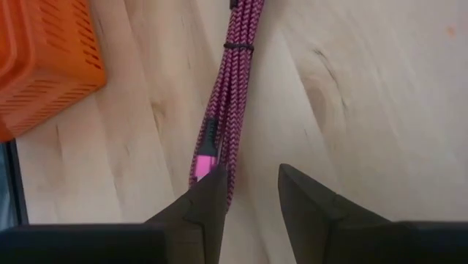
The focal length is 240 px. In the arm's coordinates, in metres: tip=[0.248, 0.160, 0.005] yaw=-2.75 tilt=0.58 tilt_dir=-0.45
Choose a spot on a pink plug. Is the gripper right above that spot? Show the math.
Pink plug: at (206, 163)
Spot straight below the gripper: (263, 171)
Error right in the picture ≈ -0.021 m
Error up in the picture ≈ 0.005 m
Picture right, in the arm's axes = (cos(yaw), sin(yaw)) = (cos(-2.75), sin(-2.75)) = (-0.924, -0.382)
Picture up, in the arm's axes = (-sin(yaw), cos(yaw)) = (0.382, -0.924)
Move = error right · picture right + error up · picture up = -0.021 · (-0.924, -0.382) + 0.005 · (0.382, -0.924) = (0.021, 0.003) m
Target = tip + move = (0.248, 0.160) + (0.021, 0.003) = (0.269, 0.163) m
Length of the move = √(0.021² + 0.003²) = 0.021 m
Lined up (within 0.02 m)? 0.021 ≥ 0.02, so no
